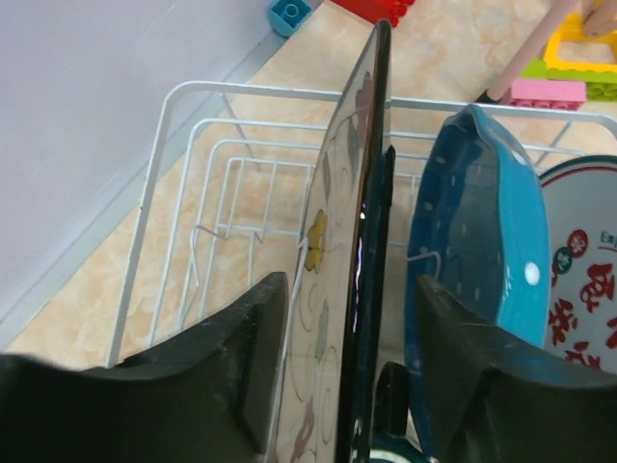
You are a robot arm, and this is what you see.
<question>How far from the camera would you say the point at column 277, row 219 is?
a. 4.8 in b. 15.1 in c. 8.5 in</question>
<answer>b</answer>
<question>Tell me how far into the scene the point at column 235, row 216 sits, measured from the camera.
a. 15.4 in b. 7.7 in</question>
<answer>a</answer>
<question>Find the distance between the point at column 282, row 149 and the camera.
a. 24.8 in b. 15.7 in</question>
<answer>b</answer>
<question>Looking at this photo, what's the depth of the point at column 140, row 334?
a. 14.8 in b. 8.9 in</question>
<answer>a</answer>
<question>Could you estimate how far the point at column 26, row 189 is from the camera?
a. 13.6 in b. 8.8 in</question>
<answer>a</answer>
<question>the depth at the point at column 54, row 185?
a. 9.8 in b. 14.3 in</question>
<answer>b</answer>
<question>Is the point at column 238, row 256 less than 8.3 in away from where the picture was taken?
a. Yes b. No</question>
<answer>b</answer>
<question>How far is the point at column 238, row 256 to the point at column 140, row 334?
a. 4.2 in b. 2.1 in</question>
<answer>a</answer>
